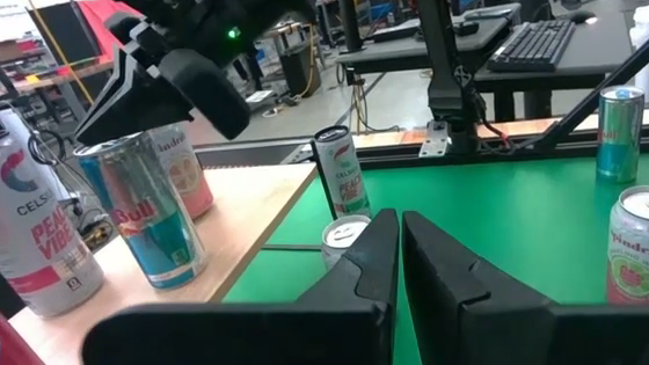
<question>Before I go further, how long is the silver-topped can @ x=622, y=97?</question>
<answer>14.0 cm</answer>
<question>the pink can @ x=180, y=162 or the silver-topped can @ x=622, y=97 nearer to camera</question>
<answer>The pink can</answer>
